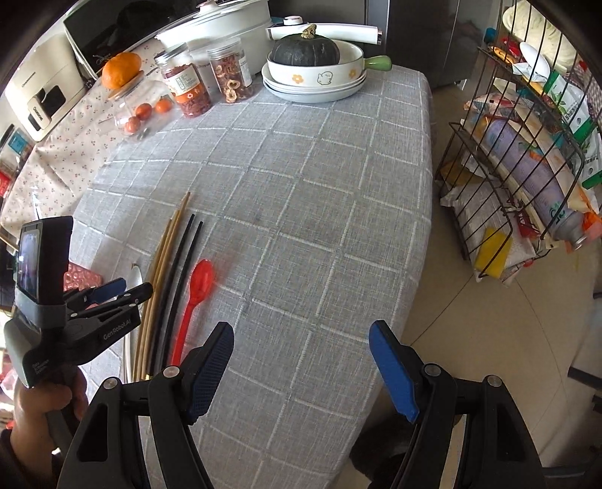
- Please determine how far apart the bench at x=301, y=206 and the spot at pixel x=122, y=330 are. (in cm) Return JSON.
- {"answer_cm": 21.0}
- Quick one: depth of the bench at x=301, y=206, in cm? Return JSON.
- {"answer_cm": 24.5}
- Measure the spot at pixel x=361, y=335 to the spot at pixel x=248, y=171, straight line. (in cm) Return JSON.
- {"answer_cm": 22.6}
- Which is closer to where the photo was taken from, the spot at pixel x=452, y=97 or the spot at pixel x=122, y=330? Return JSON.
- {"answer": "spot at pixel x=122, y=330"}
